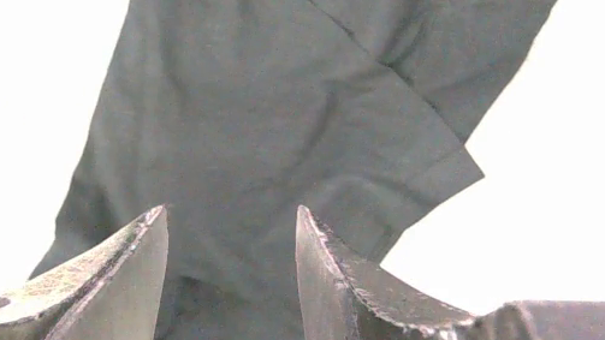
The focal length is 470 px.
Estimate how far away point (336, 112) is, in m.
0.318
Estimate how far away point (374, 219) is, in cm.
31.4
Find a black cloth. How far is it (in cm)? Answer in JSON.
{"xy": [283, 76], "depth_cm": 32.8}
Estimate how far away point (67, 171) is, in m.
0.394
